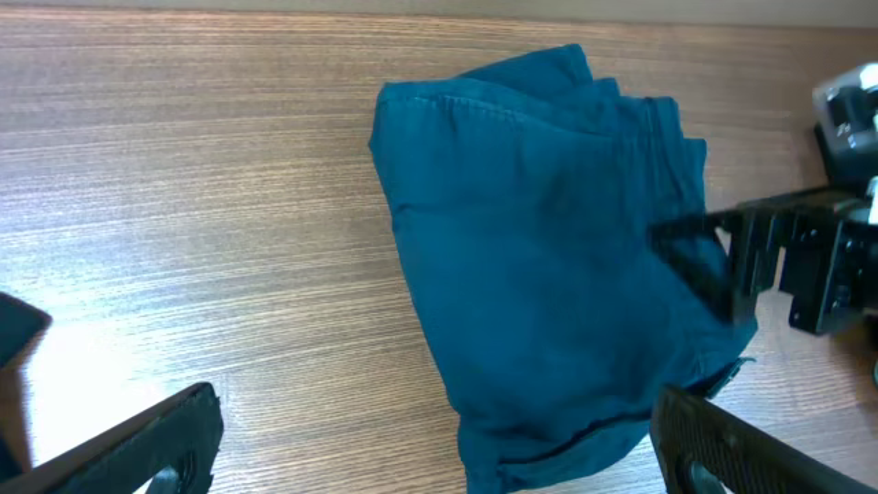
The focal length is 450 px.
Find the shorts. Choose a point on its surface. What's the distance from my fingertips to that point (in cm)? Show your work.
Where the fingertips would meet: pixel (435, 405), depth ~ 9.5 cm
Shorts: pixel (549, 247), depth ~ 32.1 cm
Forward = object depth - fingertip depth = 32.1 - 9.5 = 22.6 cm
Right of the fingertips ~ 8.0 cm
Down from the fingertips ~ -3.4 cm
Distance = sqrt(forward**2 + right**2 + down**2) = sqrt(22.6**2 + 8.0**2 + (-3.4)**2) = 24.2 cm
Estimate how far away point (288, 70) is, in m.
0.356
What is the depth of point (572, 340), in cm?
30.6
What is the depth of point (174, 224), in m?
0.309
